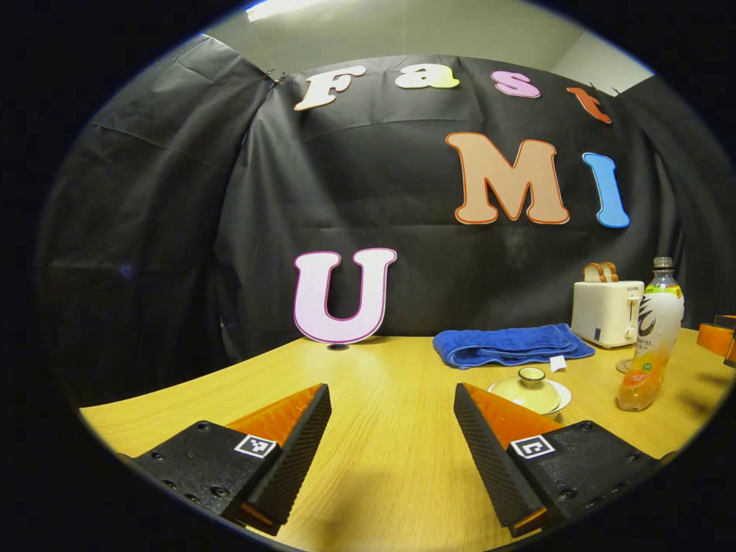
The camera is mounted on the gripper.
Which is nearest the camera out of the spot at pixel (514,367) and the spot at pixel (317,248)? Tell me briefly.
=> The spot at pixel (514,367).
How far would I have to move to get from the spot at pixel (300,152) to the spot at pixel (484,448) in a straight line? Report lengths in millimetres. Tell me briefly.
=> 1041mm or so.
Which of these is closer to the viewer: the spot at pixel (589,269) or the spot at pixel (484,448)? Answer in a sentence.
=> The spot at pixel (484,448) is closest.
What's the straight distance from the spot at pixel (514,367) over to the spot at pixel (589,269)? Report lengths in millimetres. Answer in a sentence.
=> My estimate is 430mm.
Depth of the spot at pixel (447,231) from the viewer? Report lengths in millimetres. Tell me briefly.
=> About 679mm.
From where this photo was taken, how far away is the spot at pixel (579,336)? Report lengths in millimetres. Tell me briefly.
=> About 490mm from the camera.
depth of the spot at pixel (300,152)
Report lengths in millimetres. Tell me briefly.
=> Looks like 832mm.
